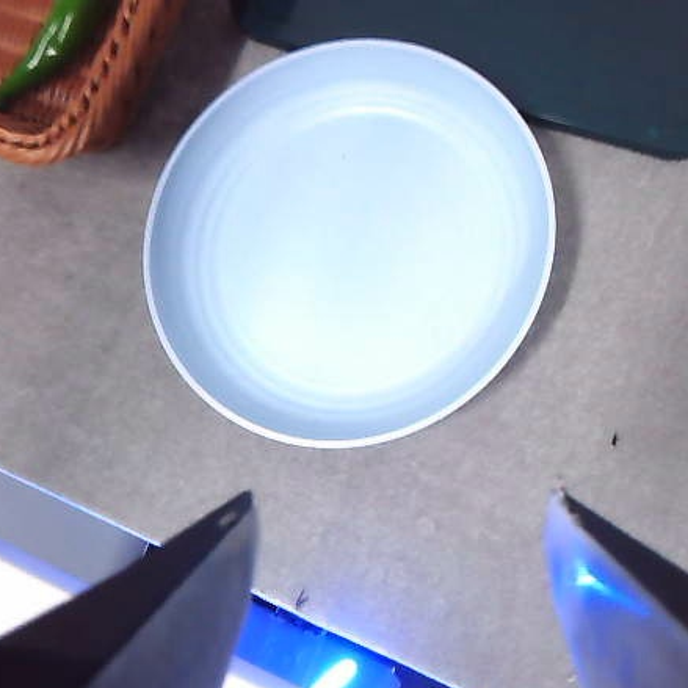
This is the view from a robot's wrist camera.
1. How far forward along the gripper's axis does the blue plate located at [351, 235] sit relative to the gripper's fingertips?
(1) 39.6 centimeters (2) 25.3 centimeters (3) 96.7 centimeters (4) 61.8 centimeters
2
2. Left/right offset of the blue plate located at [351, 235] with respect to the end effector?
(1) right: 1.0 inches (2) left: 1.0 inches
2
